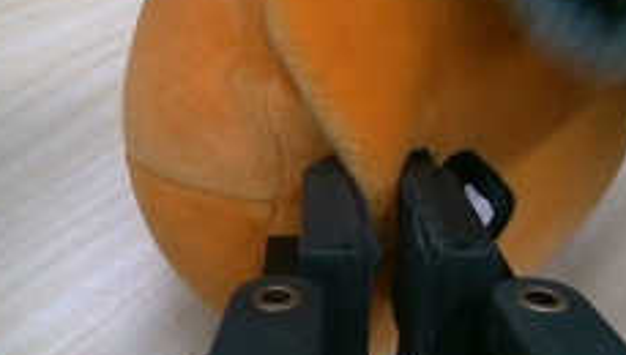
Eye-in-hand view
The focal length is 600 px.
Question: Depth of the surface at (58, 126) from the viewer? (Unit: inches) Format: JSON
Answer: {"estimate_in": 8.3}

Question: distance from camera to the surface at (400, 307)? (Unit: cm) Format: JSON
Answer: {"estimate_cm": 8.8}

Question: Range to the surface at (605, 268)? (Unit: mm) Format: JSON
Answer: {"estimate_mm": 199}

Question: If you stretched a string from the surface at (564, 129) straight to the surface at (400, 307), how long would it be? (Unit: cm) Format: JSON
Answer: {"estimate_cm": 6.9}

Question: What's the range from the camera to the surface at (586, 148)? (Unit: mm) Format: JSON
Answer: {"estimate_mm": 135}

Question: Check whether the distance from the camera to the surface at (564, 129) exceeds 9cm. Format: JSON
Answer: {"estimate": true}

